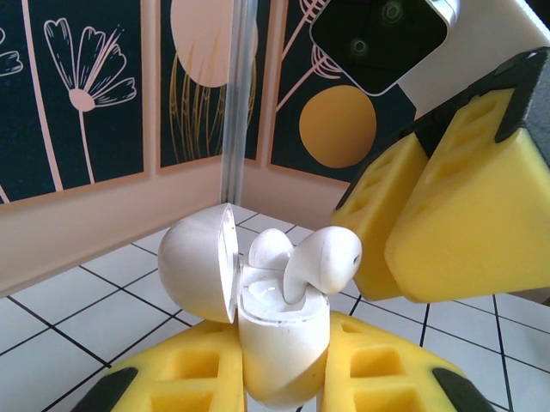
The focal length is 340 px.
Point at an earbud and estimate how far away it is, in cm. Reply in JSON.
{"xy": [325, 261], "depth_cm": 7.5}
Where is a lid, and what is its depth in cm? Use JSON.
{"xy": [199, 246], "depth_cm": 7.4}
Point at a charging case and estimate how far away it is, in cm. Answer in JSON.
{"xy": [212, 282], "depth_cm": 7.3}
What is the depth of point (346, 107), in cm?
73.0
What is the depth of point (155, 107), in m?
0.64
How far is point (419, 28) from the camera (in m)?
0.12
